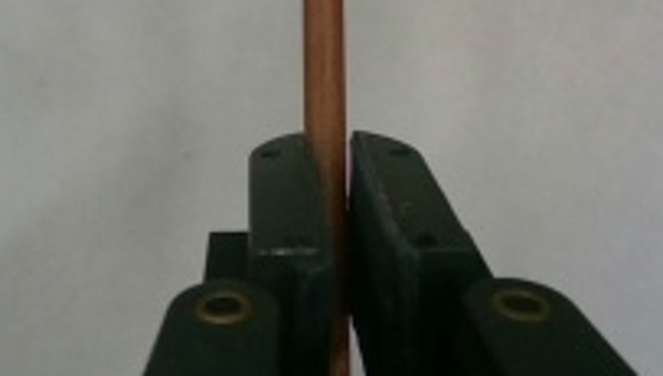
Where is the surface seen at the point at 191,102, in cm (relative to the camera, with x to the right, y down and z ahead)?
(-3.1, -1.9, 15.2)

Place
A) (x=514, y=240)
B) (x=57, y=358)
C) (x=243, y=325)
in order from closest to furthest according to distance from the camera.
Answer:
(x=243, y=325)
(x=57, y=358)
(x=514, y=240)

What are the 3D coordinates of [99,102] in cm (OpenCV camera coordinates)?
(-5.0, -1.8, 14.8)

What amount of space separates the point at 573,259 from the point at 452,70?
0.161 ft

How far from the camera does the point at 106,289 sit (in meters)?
0.140

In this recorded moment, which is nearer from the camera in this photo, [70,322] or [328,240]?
[328,240]

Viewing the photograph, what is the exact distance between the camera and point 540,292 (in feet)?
0.247

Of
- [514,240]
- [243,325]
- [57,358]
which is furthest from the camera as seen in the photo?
[514,240]

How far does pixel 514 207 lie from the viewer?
159 millimetres

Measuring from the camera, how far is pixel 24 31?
5.85 inches

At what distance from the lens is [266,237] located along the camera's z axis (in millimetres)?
78

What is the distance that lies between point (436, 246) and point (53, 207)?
3.70 inches

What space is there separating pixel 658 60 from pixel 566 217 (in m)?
0.047

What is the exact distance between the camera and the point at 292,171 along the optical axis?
0.091 meters

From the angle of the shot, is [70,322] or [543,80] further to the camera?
[543,80]

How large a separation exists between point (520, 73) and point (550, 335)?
10.9 cm

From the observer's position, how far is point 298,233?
79 mm

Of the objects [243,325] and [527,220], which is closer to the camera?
[243,325]

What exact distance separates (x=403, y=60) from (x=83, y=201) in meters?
0.077

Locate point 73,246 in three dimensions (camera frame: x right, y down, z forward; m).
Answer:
(-0.052, 0.012, 0.141)

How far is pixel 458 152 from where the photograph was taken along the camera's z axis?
160mm

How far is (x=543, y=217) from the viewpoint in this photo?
0.523ft

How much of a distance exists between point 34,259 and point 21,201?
0.041 ft
